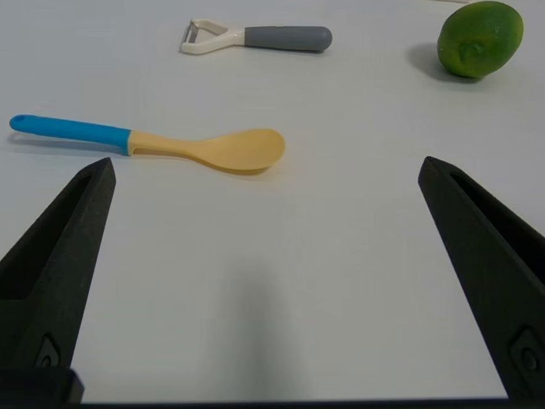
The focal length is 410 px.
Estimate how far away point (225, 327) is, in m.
0.19
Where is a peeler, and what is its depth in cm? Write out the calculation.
Position in the image: (281, 37)
Edges: (183, 36), (332, 36)
Apparent size = 332 - 183 = 149 px
Real size: about 14.4 cm
Distance = focal length * real size / apparent size = 410 * 14.4 / 149 = 39.6 cm
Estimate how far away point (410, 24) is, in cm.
46.6
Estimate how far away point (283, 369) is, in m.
0.18
